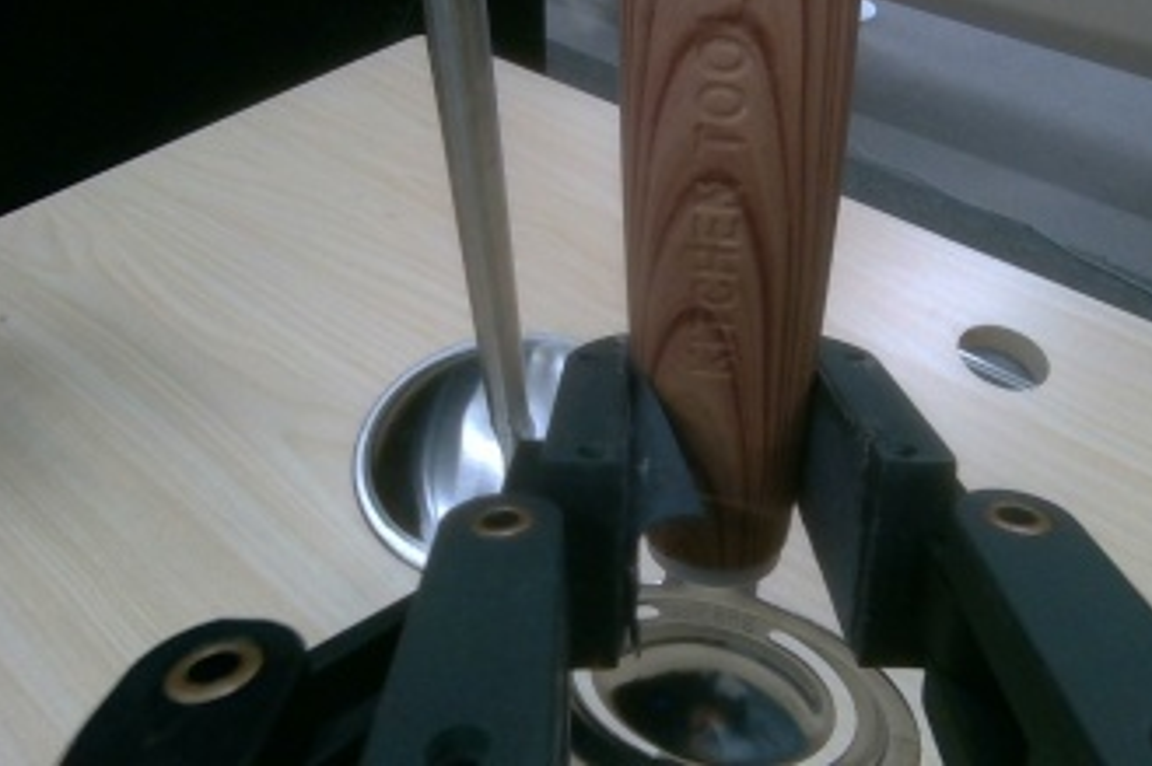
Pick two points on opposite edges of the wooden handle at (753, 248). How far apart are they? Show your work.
True span ~ 2.3 cm
Edge pixels: (628, 248), (831, 248)
Span in pixels = 831 - 628 = 203 px
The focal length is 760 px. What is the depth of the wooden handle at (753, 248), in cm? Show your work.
Distance = focal length * true span / span in pixels = 760 * 2.3 / 203 = 8.6 cm
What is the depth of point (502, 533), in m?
0.068
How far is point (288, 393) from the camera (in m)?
0.380
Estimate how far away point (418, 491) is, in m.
0.342
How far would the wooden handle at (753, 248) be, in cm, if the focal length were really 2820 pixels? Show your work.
Distance = focal length * true span / span in pixels = 2820 * 2.3 / 203 = 32.0 cm
